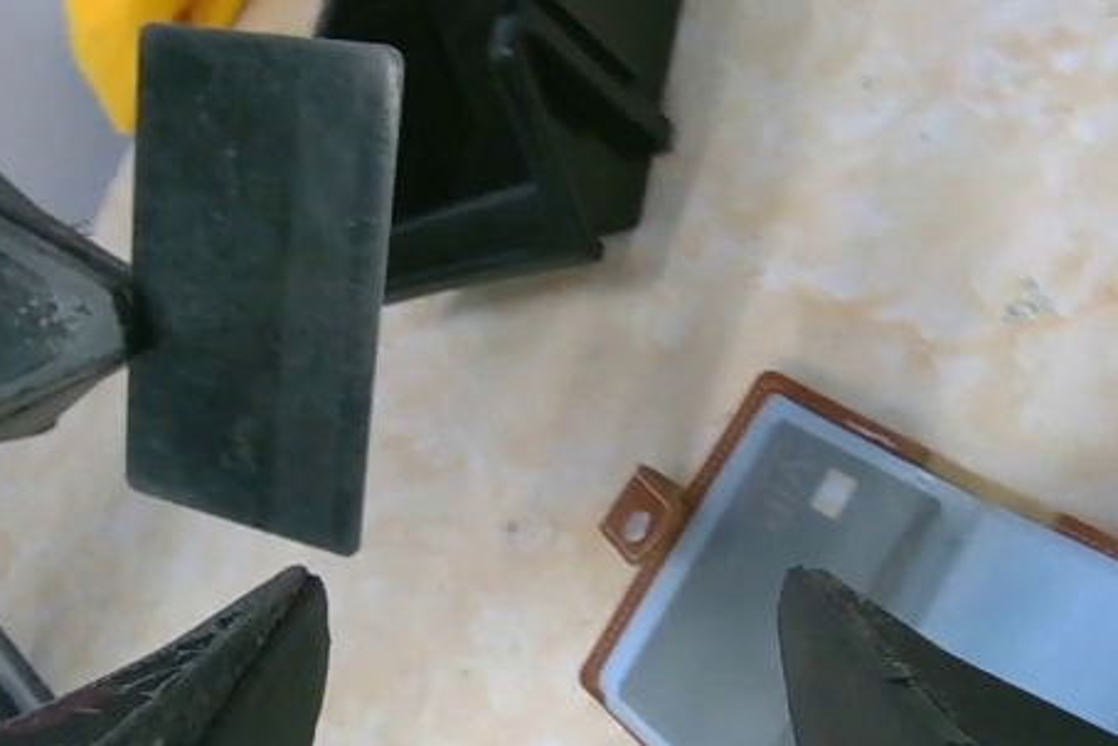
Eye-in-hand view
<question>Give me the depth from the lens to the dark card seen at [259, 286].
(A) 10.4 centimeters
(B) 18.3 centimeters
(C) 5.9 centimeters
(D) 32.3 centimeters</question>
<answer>B</answer>
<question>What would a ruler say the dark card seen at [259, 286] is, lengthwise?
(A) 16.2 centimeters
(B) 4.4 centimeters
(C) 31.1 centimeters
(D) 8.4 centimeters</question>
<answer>D</answer>
